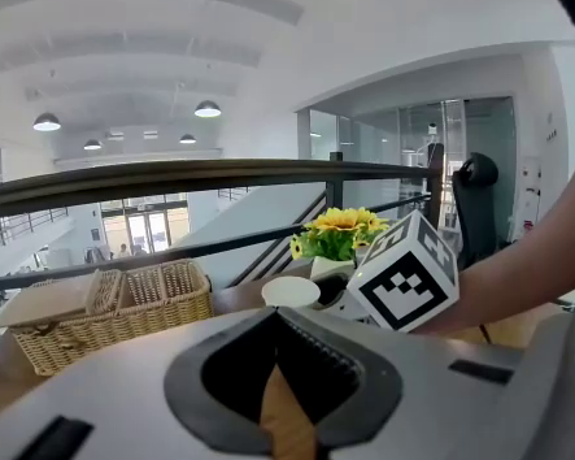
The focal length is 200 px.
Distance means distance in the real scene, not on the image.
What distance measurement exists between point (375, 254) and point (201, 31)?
4555 millimetres

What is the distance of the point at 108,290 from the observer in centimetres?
21.5

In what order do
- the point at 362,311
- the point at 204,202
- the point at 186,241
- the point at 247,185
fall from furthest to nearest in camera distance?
the point at 204,202 > the point at 186,241 > the point at 247,185 > the point at 362,311

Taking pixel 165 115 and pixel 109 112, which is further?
pixel 165 115

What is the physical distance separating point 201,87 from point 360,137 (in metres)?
4.333

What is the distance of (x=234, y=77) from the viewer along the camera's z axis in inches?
157.39

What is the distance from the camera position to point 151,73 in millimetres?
3035

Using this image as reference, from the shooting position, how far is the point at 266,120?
403.4 centimetres

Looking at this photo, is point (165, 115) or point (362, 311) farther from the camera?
point (165, 115)

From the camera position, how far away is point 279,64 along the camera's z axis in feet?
10.117

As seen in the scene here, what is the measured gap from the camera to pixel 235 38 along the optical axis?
9.017 feet

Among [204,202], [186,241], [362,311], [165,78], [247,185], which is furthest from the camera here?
[204,202]

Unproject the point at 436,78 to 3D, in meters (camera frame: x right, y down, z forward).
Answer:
(2.210, -2.104, 1.975)

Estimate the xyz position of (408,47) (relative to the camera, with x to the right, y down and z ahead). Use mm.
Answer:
(1338, -1895, 1402)

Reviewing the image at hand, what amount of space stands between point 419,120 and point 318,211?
9.525 feet

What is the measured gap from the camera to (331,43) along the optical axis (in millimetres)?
2097

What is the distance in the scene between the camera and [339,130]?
4358 millimetres

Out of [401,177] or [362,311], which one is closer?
[362,311]

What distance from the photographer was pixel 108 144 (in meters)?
4.051

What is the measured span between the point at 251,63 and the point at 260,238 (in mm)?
4808

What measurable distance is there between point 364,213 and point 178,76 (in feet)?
17.726

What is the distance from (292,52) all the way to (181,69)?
8.502ft

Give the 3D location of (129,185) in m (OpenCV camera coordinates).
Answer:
(-0.342, -0.091, 0.342)
